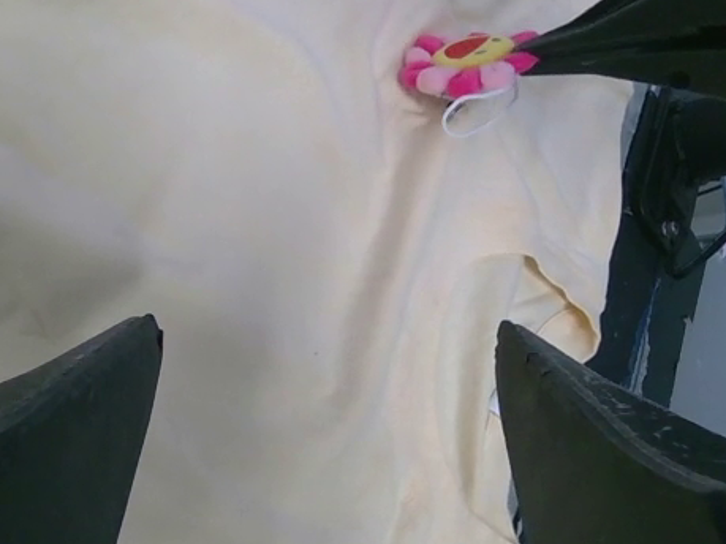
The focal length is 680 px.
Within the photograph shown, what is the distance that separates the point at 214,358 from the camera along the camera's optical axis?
246mm

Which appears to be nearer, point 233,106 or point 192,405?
point 192,405

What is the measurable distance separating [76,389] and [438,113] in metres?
0.28

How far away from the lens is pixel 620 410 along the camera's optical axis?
3.77 inches

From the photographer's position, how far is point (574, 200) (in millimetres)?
426

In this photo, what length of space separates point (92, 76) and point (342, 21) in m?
0.12

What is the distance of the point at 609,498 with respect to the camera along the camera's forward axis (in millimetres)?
83

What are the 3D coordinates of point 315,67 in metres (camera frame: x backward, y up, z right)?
(-0.298, 0.090, -0.021)

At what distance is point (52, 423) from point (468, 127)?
303 millimetres

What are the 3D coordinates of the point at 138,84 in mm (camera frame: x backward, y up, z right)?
(-244, 68, -81)

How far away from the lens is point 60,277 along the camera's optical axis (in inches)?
8.24

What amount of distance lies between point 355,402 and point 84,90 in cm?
16.2

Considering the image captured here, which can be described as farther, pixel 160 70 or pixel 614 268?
pixel 614 268

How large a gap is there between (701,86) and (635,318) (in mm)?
238

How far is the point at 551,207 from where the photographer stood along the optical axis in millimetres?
407

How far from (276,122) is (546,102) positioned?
0.690 feet

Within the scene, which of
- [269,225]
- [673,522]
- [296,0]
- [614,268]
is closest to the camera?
[673,522]

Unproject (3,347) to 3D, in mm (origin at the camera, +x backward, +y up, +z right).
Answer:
(-199, -22, -106)

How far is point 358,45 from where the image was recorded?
0.32 m

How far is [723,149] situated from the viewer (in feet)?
1.63

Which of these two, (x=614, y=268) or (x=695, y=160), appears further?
(x=695, y=160)

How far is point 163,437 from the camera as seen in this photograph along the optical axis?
23.3 cm

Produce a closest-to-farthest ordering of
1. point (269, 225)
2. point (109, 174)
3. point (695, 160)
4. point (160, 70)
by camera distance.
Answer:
point (109, 174) → point (160, 70) → point (269, 225) → point (695, 160)
